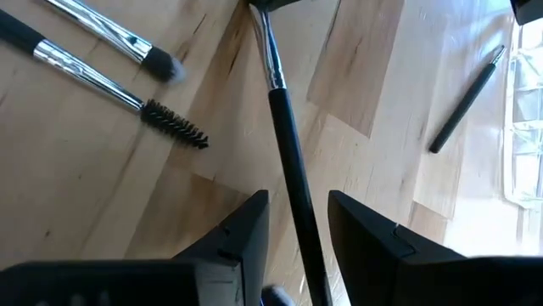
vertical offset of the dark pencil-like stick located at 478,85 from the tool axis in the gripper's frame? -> 3.2 centimetres up
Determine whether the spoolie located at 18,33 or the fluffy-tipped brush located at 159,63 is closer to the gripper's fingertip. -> the fluffy-tipped brush
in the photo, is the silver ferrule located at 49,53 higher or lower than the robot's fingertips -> higher
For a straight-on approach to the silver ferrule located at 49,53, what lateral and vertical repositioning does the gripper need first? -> 7.6 centimetres left, 5.5 centimetres up
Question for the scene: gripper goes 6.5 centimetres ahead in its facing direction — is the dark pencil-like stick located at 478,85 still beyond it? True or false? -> true
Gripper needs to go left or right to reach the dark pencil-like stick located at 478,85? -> right
